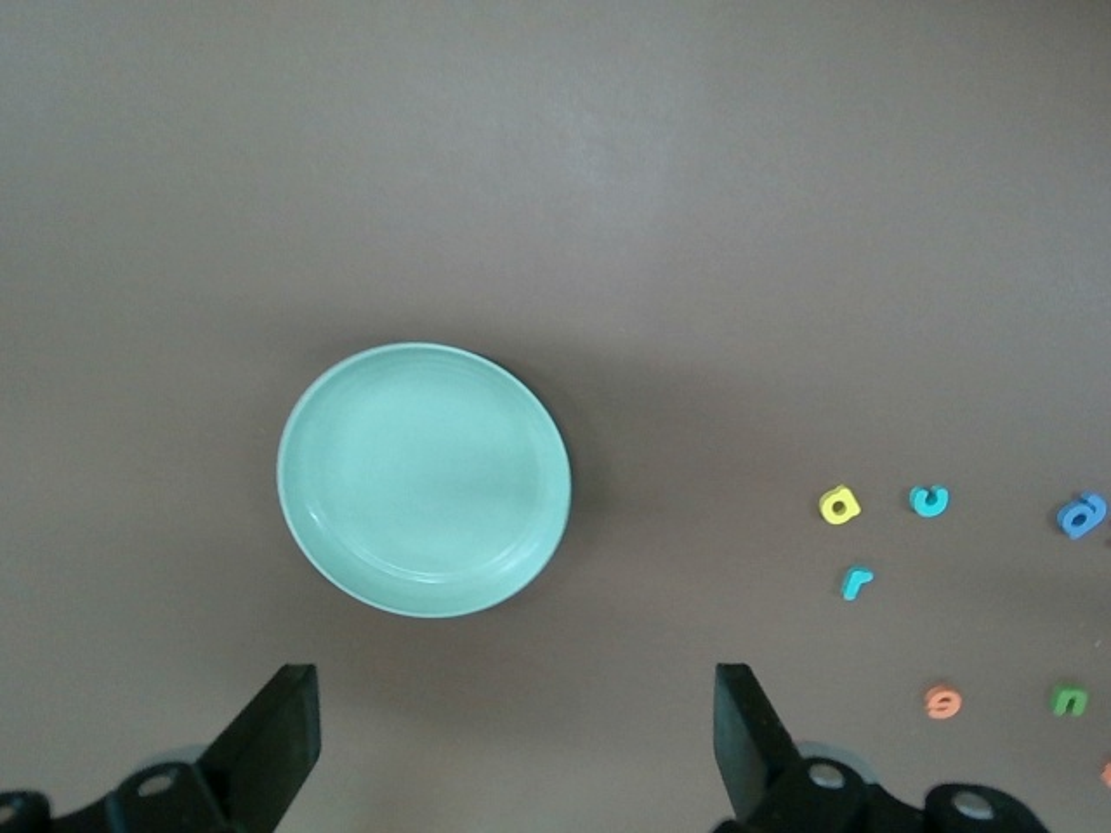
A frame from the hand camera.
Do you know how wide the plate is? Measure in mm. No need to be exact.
198
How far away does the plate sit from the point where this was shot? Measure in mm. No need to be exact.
475
